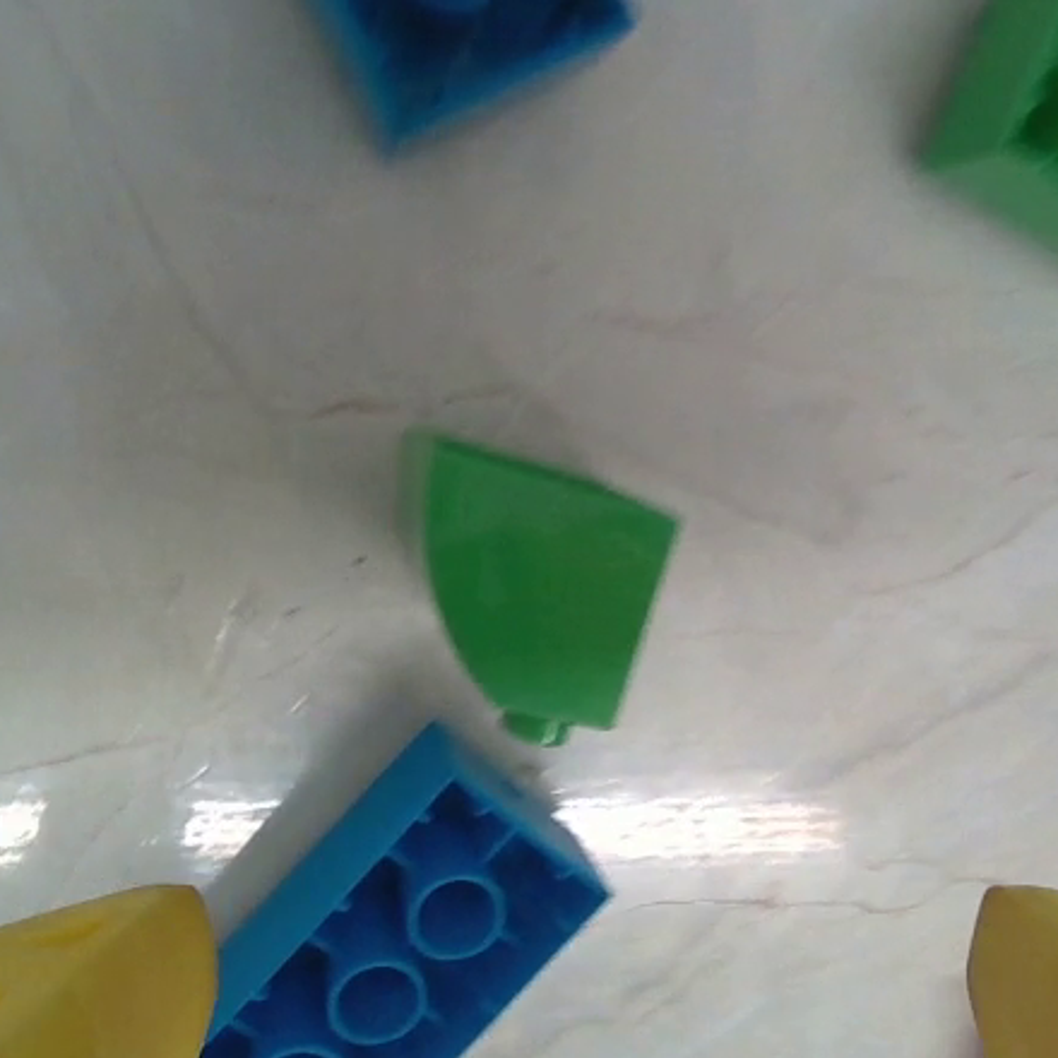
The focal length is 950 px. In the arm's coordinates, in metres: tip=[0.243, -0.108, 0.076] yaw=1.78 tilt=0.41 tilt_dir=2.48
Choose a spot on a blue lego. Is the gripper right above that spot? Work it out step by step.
Blue lego: pixel (436, 900)
Where the gripper would land: (499, 784)
Error right in the image ~ -0.009 m
Error up in the image ~ -0.018 m
Image right, in the arm's axes = (cos(yaw), sin(yaw)) = (cos(1.78), sin(1.78)) = (-0.208, 0.978)
Image up, in the arm's axes = (-sin(yaw), cos(yaw)) = (-0.978, -0.208)
Move = error right * image right + error up * image up = -0.009 * (-0.208, 0.978) + (-0.018) * (-0.978, -0.208) = (0.019, -0.005) m
New position = tip + move = (0.243, -0.108) + (0.019, -0.005) = (0.262, -0.113) m
Length of the move = sqrt(0.019**2 + (-0.005)**2) = 0.01965 m
Lined up (within 0.02 m)? 0.01965 < 0.02, so yes
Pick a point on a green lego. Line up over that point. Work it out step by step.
Green lego: pixel (542, 563)
Where the gripper would land: (499, 784)
Error right in the image ~ 0.002 m
Error up in the image ~ 0.033 m
Image right, in the arm's axes = (cos(yaw), sin(yaw)) = (cos(1.78), sin(1.78)) = (-0.208, 0.978)
Image up, in the arm's axes = (-sin(yaw), cos(yaw)) = (-0.978, -0.208)
Move = error right * image right + error up * image up = 0.002 * (-0.208, 0.978) + 0.033 * (-0.978, -0.208) = (-0.033, -0.005) m
New position = tip + move = (0.243, -0.108) + (-0.033, -0.005) = (0.210, -0.113) m
Length of the move = sqrt((-0.033)**2 + (-0.005)**2) = 0.033 m
Already lined up (within 0.02 m)? 0.033 >= 0.02, so no
